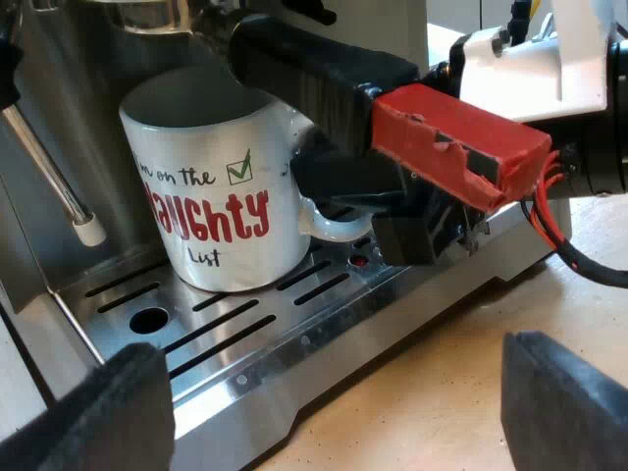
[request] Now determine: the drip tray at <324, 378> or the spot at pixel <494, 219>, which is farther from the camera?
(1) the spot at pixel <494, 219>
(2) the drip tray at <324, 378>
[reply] (1)
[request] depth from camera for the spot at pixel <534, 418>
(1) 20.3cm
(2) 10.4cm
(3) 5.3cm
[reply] (2)
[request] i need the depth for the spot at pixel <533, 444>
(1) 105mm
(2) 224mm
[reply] (1)
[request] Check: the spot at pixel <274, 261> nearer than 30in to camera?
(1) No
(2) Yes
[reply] (2)
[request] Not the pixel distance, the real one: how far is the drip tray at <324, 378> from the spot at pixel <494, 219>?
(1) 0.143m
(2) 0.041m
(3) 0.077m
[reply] (1)
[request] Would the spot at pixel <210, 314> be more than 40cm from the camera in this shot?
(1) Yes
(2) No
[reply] (2)
